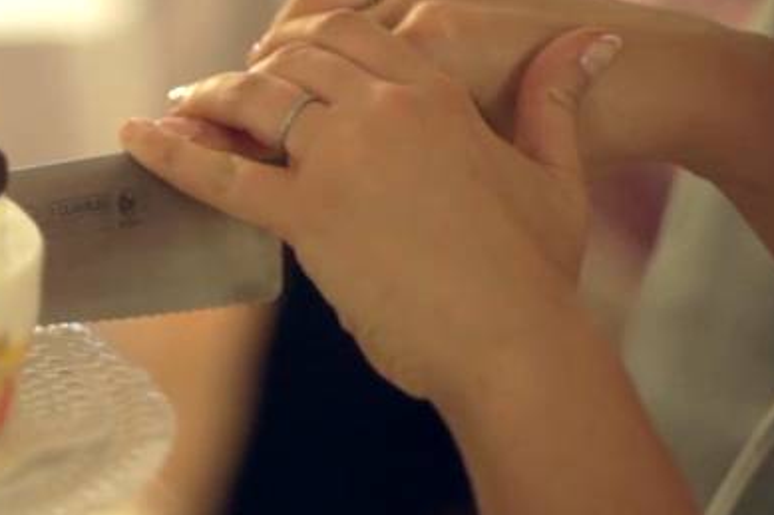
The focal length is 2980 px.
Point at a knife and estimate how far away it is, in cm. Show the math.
Pixel: (138, 243)
Endpoints: (6, 193), (281, 281)
Size in pixels = sqrt((281 - 6)^2 + (281 - 193)^2) = 289 px
Actual size ≈ 9.4 cm
Distance = focal length * actual size / size in pixels = 2980 * 9.4 / 289 = 96.9 cm
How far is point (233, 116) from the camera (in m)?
0.968
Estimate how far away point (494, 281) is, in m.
0.918
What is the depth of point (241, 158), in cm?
96.0
